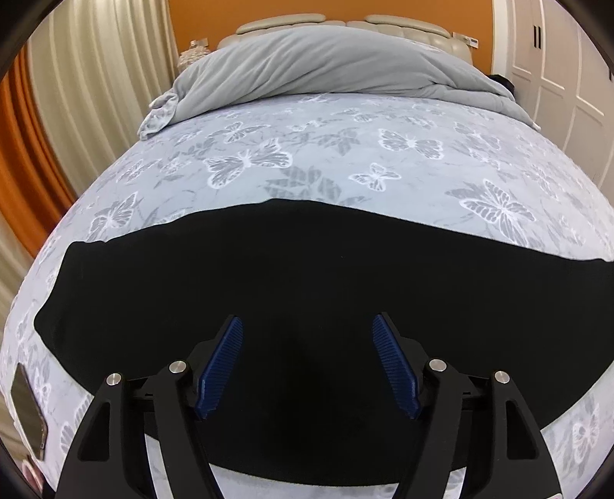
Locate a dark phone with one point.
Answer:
(27,415)

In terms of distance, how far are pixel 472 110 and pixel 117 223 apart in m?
1.113

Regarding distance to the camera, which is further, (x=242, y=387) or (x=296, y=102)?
(x=296, y=102)

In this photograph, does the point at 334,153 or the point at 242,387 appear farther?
the point at 334,153

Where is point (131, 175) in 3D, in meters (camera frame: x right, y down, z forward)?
(-0.408, -0.176, 0.428)

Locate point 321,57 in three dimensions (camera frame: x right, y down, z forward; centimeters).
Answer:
(4.4, -61.3, 58.0)

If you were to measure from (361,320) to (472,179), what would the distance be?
0.979ft

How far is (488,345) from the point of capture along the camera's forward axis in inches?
5.03

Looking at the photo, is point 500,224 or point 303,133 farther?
point 303,133

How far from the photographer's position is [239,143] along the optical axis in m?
0.432

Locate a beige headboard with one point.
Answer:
(345, 21)

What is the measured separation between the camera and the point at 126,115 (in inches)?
42.10

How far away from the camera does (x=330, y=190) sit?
284mm

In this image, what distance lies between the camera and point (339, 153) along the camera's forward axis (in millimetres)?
352

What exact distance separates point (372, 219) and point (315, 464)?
19.6 cm

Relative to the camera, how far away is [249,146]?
41.3 cm

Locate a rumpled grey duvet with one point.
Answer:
[327,68]

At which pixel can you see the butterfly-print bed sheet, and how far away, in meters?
(345, 152), 0.354 meters

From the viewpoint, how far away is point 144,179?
1.283 ft

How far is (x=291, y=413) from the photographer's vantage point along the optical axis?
117 mm

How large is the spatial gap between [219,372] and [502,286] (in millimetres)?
221
